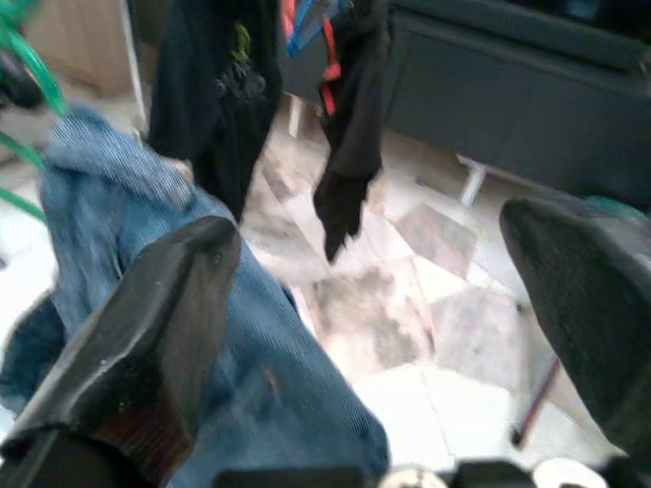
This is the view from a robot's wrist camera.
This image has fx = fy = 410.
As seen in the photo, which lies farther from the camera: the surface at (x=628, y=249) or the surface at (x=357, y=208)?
the surface at (x=357, y=208)
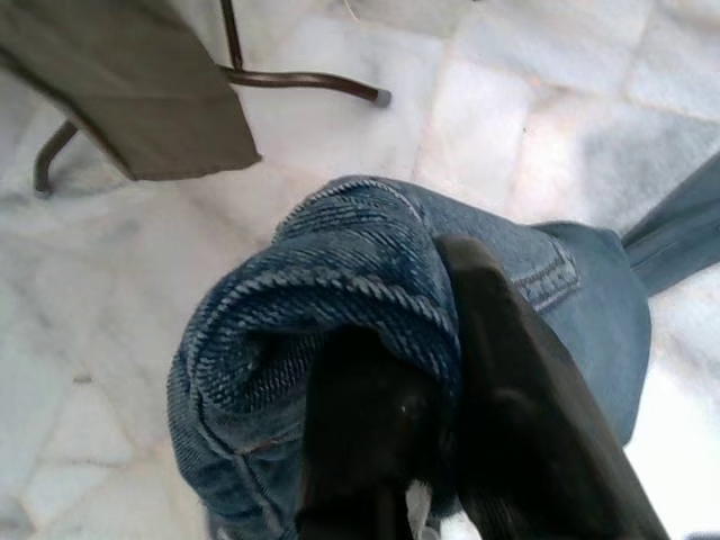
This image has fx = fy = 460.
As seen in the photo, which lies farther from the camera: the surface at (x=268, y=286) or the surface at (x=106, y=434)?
the surface at (x=106, y=434)
